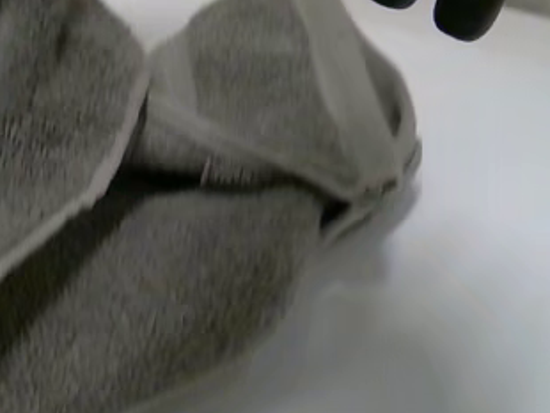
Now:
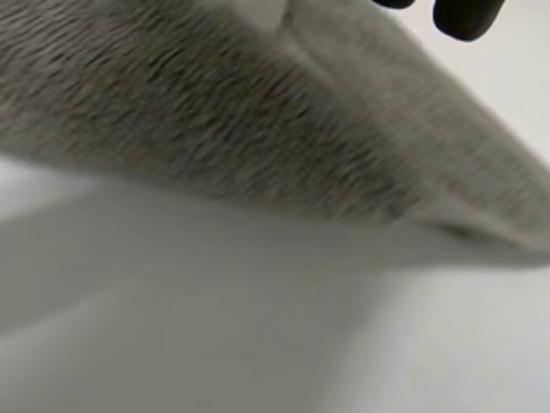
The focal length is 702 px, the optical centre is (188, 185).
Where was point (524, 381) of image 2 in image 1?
out of view
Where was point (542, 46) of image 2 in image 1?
out of view
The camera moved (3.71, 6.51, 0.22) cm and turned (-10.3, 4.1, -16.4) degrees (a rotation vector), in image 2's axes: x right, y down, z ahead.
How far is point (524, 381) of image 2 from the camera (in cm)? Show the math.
Same point in image 1: out of view, so can't triangulate
Estimated depth ≈ 16.5 cm
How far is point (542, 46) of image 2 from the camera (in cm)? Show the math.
Same point in image 1: out of view, so can't triangulate
Estimated depth ≈ 35.3 cm
